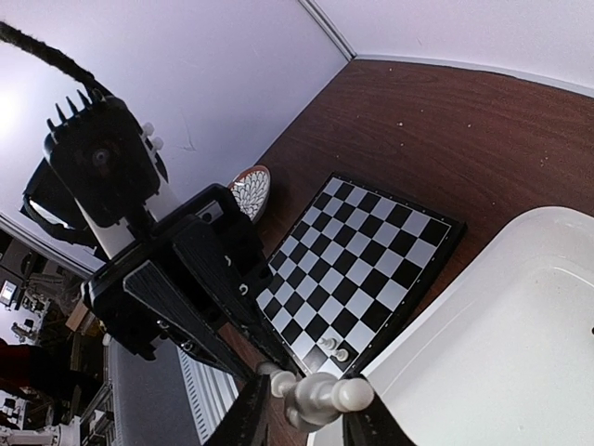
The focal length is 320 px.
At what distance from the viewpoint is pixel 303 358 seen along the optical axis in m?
0.400

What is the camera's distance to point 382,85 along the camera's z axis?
647mm

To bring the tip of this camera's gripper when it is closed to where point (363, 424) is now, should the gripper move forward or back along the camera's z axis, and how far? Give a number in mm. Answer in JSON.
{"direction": "back", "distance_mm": 26}

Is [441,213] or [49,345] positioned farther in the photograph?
[49,345]

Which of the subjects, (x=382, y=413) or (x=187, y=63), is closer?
(x=382, y=413)

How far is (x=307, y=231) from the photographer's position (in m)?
0.529

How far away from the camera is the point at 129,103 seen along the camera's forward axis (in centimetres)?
67.6

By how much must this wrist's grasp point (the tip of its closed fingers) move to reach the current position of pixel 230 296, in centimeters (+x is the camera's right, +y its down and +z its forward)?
(-3.3, -2.1, 4.2)

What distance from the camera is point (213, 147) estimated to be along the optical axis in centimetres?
82.7

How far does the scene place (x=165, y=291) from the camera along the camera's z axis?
12.7 centimetres

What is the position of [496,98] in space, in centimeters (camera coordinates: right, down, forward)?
(31.6, -19.8, 42.0)

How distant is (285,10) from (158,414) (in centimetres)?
105.4

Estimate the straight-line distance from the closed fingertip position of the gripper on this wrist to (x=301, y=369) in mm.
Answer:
333

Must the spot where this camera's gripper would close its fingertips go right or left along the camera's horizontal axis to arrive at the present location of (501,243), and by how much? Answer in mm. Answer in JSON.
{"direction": "right", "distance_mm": 181}

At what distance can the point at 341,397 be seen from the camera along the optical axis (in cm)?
6.9

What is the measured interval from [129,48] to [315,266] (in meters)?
0.679

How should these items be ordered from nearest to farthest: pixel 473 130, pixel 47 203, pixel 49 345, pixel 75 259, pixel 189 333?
pixel 189 333
pixel 47 203
pixel 473 130
pixel 75 259
pixel 49 345

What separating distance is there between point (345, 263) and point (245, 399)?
37.3 centimetres

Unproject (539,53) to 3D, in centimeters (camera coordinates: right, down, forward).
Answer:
(38.1, -26.7, 35.4)

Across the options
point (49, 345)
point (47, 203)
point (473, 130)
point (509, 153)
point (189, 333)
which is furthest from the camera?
point (49, 345)

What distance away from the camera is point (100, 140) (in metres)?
0.098

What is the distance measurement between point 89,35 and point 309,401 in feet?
2.839

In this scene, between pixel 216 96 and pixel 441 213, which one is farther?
pixel 216 96

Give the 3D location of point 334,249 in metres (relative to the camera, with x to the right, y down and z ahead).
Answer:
(0.049, 0.043, 0.469)

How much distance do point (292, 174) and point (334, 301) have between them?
1.138ft

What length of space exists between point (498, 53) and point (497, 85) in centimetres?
7.2

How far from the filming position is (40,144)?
22.35 inches
